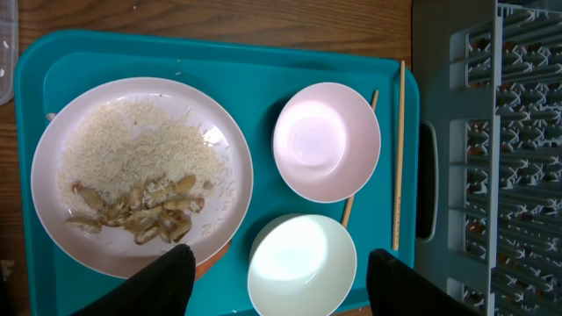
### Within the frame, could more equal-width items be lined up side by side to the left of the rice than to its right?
no

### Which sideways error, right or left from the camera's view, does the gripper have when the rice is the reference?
right

